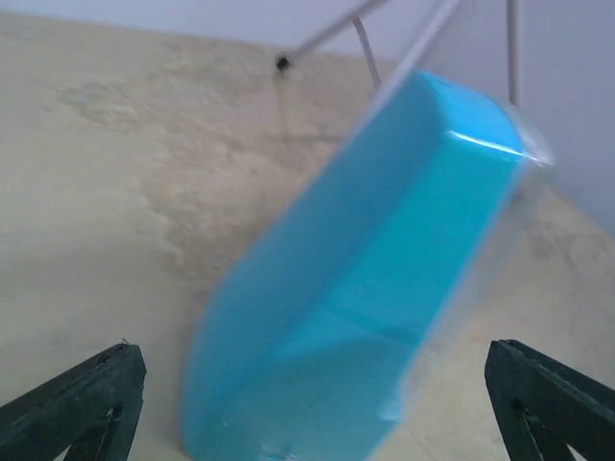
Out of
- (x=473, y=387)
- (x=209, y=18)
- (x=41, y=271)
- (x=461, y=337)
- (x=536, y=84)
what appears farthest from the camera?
(x=536, y=84)

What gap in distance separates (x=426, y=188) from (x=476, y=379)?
0.251m

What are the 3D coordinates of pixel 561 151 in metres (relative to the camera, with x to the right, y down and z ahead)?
(0.448, -0.142, 0.658)

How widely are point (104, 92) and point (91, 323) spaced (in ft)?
0.867

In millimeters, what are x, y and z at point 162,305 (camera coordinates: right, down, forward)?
(-95, 48, 244)

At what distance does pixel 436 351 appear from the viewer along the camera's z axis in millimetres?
298

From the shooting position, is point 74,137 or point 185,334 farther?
point 74,137

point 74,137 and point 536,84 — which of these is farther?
point 536,84

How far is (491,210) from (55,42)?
49.1cm

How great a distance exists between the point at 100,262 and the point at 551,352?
388mm

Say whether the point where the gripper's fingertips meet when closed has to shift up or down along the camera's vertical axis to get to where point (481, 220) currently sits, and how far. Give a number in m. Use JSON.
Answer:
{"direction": "up", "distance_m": 0.037}

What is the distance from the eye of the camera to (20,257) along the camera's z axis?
23.2 cm

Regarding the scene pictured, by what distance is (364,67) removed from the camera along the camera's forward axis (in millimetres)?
727

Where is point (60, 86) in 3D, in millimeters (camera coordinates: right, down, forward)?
(-241, -140, 360)

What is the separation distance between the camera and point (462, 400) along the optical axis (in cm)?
27.5

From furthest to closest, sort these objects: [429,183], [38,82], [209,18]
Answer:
[209,18]
[38,82]
[429,183]

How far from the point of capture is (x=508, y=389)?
8.5 centimetres

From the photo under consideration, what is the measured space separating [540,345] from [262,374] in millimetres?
314

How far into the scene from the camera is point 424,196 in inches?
4.04

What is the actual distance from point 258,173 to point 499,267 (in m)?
0.282

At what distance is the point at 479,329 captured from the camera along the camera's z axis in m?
0.334

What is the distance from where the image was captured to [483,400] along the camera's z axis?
0.926ft

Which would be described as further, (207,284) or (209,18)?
(209,18)

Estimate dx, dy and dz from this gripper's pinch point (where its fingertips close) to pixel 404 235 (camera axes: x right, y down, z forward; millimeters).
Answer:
(26, -33, 14)

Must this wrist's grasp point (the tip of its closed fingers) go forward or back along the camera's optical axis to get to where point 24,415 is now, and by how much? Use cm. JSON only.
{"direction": "back", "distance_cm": 3.5}

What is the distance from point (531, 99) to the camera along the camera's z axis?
26.85 inches

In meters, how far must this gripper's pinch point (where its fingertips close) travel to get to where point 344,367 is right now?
0.051
